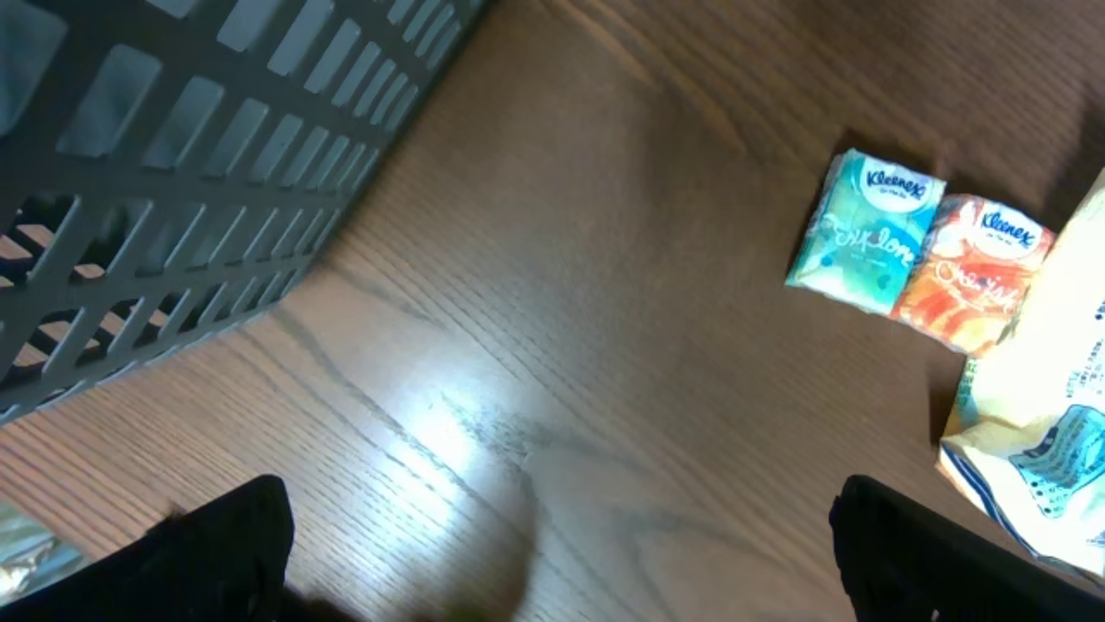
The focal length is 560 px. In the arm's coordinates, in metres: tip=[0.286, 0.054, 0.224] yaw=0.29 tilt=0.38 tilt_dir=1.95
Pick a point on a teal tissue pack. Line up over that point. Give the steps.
Teal tissue pack: at (881, 199)
Spot straight below the gripper: (568, 339)
Offset right in the image ≈ 0.158 m
Offset up in the image ≈ 0.077 m
Image right, in the arm's axes = (cos(yaw), sin(yaw)) = (cos(0.29), sin(0.29)) = (0.958, 0.286)
Image up, in the arm's axes = (-sin(yaw), cos(yaw)) = (-0.286, 0.958)
Move = offset right × image right + offset up × image up = 0.158 × (0.958, 0.286) + 0.077 × (-0.286, 0.958) = (0.129, 0.119) m
New position = tip + move = (0.286, 0.054) + (0.129, 0.119) = (0.415, 0.173) m
Distance to move = √(0.129² + 0.119²) = 0.176 m
Lined up already (within 0.02 m)? 0.176 ≥ 0.02, so no
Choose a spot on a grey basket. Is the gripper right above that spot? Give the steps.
Grey basket: at (204, 114)
Spot straight below the gripper: (568, 339)
Offset right in the image ≈ -0.099 m
Offset up in the image ≈ 0.082 m
Image right, in the arm's axes = (cos(yaw), sin(yaw)) = (cos(0.29), sin(0.29)) = (0.958, 0.286)
Image up, in the arm's axes = (-sin(yaw), cos(yaw)) = (-0.286, 0.958)
Move = offset right × image right + offset up × image up = -0.099 × (0.958, 0.286) + 0.082 × (-0.286, 0.958) = (-0.118, 0.050) m
New position = tip + move = (0.286, 0.054) + (-0.118, 0.050) = (0.168, 0.104) m
Distance to move = √((-0.118)² + 0.050²) = 0.128 m
Lined up (within 0.02 m)? 0.128 ≥ 0.02, so no
